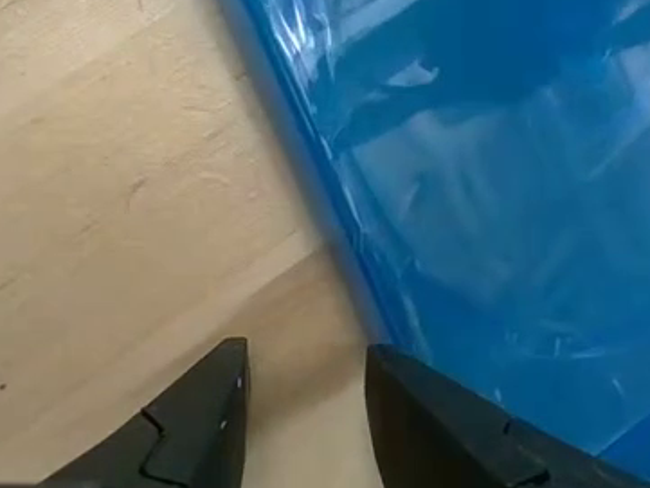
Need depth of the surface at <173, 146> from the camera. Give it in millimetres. 103
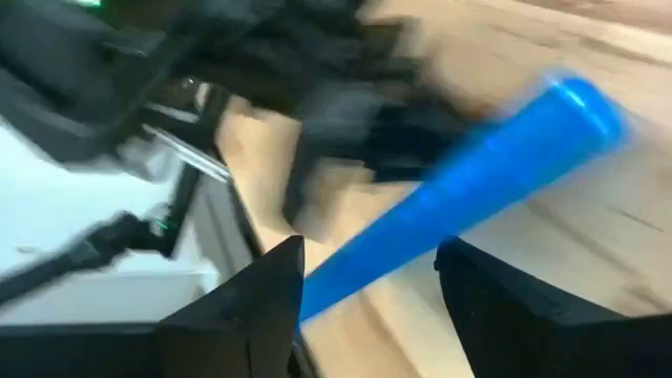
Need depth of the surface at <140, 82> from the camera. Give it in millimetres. 117
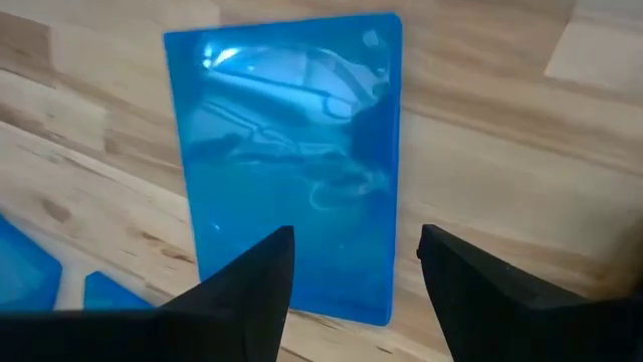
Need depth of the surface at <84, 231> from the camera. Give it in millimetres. 280
